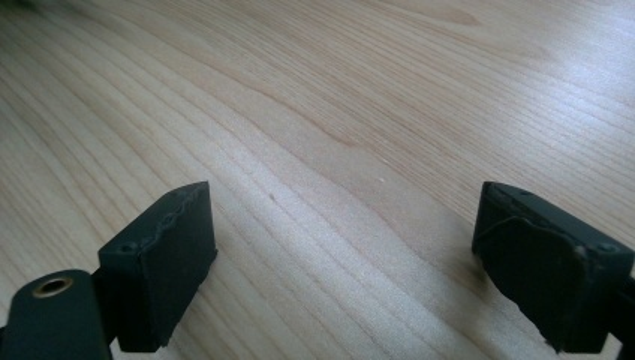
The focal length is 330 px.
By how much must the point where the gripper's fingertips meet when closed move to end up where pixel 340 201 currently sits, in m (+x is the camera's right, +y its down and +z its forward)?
(-0.001, -0.001, -0.004)

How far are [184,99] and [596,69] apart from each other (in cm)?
17.2

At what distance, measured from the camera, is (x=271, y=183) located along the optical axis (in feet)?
0.367

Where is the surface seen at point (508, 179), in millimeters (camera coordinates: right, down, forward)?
(67, -1, 112)

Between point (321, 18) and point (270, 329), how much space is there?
0.135 metres

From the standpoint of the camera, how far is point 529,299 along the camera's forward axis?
0.229 feet

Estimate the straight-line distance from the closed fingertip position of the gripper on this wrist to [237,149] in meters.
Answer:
0.043

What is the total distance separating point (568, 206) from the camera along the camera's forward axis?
0.107 m

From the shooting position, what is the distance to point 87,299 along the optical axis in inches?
2.12

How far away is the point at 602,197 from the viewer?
4.29 inches

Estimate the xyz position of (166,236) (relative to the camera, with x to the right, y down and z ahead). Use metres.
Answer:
(-0.031, 0.011, 0.067)

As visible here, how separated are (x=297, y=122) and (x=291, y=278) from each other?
0.058 meters

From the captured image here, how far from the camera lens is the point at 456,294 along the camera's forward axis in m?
0.094

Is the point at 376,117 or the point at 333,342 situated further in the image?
the point at 376,117

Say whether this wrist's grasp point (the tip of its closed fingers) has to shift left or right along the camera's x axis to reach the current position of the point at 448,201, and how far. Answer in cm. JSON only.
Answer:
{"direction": "right", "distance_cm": 3.5}

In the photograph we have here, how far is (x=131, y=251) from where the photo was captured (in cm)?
6.0

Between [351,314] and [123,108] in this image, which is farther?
[123,108]

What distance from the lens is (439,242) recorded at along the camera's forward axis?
0.102m

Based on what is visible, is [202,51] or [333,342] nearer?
[333,342]

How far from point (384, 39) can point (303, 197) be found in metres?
0.086

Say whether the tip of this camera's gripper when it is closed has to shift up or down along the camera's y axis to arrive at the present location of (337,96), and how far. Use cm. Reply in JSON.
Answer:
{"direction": "up", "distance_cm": 4.2}

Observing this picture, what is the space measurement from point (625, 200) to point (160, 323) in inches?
5.64

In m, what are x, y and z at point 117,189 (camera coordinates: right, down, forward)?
(-0.068, 0.003, 0.111)

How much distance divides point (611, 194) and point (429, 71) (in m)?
0.078

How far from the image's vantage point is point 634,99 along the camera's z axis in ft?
0.422
